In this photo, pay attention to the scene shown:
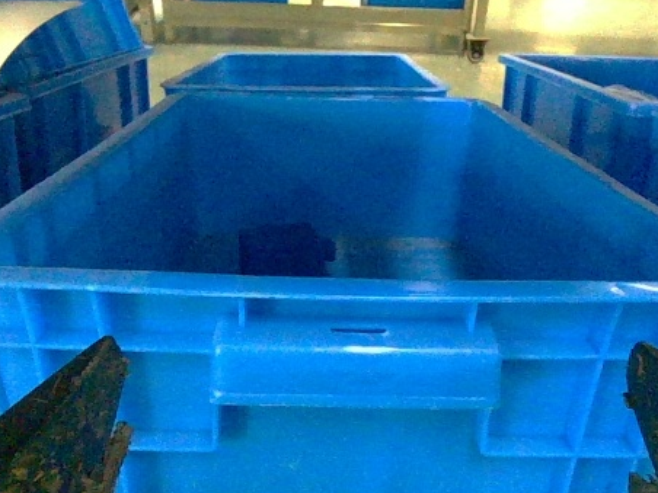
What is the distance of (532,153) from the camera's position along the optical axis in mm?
435

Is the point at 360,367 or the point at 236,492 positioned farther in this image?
the point at 236,492

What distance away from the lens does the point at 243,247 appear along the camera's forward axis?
1.769 feet

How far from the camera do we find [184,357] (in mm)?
219

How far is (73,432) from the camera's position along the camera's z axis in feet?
0.267

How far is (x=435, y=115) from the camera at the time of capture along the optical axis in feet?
1.936

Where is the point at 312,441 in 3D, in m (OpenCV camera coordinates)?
(-0.007, 0.079, 0.239)

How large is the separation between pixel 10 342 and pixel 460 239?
484 mm

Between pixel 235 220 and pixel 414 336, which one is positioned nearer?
pixel 414 336

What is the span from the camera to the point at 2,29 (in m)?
0.531

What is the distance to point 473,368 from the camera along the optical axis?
0.672 feet

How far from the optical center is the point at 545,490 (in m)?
0.253

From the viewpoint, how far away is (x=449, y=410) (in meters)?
0.233

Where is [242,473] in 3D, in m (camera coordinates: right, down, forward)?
(-0.036, 0.095, 0.246)

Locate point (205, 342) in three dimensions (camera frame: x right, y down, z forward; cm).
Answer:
(-4.4, 3.5, 21.3)

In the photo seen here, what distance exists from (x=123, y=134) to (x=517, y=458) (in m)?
0.327

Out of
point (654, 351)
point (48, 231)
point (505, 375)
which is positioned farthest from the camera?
point (48, 231)

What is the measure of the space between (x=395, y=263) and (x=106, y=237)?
0.309m

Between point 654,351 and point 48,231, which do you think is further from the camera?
point 48,231

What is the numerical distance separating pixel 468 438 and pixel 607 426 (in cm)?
5.6

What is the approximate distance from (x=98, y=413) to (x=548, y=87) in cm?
82.0

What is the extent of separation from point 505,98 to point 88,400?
977 millimetres

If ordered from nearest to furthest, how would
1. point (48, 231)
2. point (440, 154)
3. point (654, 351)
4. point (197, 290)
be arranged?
point (654, 351), point (197, 290), point (48, 231), point (440, 154)
